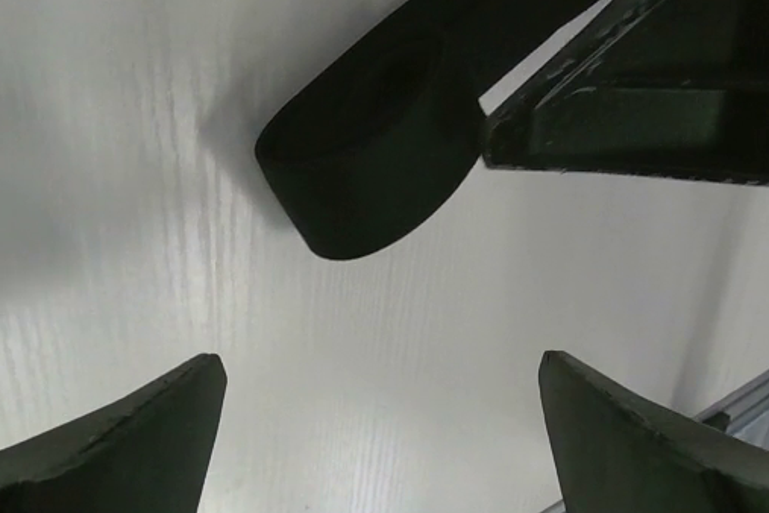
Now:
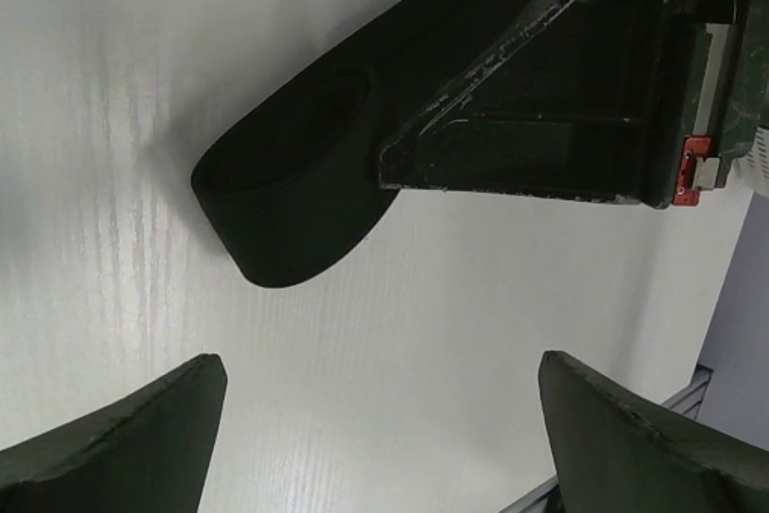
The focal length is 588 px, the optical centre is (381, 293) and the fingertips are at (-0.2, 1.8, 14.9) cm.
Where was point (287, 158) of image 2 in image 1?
[350, 126]
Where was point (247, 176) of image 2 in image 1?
[310, 146]
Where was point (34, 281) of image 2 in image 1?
[104, 255]
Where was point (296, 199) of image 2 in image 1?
[361, 168]
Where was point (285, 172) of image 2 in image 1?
[349, 140]
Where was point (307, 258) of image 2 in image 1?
[372, 230]
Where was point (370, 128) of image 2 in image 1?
[445, 91]
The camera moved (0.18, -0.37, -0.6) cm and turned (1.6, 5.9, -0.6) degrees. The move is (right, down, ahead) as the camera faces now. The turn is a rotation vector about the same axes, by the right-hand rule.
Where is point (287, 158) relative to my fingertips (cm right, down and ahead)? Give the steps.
In image 1: (350, 126)
Lens distortion: small
Without the rotation = (350, 126) rotated by (-1.6, -5.9, 0.6) degrees = (291, 141)
Disparity in y = 141 - 158 = -17 px
Pixels from centre = 141 - 293 = -152 px
Depth = (focal length * move down - pixels from centre * move ahead) / disparity = (588 * (-0.37) - (-152) * (-0.6)) / (-17) = (-217.56 - 91.2) / (-17) = -308.76 / (-17) = 18.2 cm
Right of the camera = (x - centre x) * depth / focal length = (287 - 381) * 18.2 / 588 = -2.9 cm
Down from the camera = (y - centre y) * depth / focal length = (158 - 293) * 18.2 / 588 = -4.2 cm
Offset = (right, down, depth) - fingertips = (-2.9, -4.2, 18.2) - (-0.2, 1.8, 14.9) = (-2.7, -6.0, 3.3) cm
Would closing now pinch that exact spot? no
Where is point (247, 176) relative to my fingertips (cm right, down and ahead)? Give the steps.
In image 1: (310, 146)
Lens distortion: small
Without the rotation = (310, 146) rotated by (-1.6, -5.9, 0.6) degrees = (250, 160)
Disparity in y = 160 - 176 = -16 px
Pixels from centre = 160 - 293 = -133 px
Depth = (focal length * move down - pixels from centre * move ahead) / disparity = (588 * (-0.37) - (-133) * (-0.6)) / (-16) = (-217.56 - 79.8) / (-16) = -297.36 / (-16) = 18.6 cm
Right of the camera = (x - centre x) * depth / focal length = (247 - 381) * 18.6 / 588 = -4.2 cm
Down from the camera = (y - centre y) * depth / focal length = (176 - 293) * 18.6 / 588 = -3.7 cm
Offset = (right, down, depth) - fingertips = (-4.2, -3.7, 18.6) - (-0.2, 1.8, 14.9) = (-4.0, -5.5, 3.7) cm
Would closing now pinch that exact spot? no
